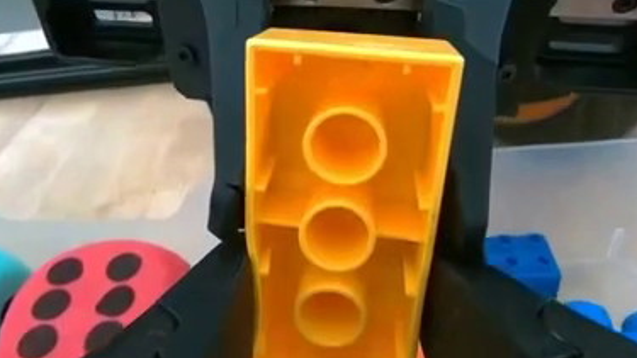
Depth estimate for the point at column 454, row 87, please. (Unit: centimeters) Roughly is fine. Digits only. 8
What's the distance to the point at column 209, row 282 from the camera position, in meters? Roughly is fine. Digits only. 0.08
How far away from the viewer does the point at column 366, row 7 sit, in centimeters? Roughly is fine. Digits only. 15
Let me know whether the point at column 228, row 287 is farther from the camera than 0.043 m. yes
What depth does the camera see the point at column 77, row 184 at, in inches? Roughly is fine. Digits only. 17
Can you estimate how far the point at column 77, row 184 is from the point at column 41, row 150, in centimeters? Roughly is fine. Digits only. 8
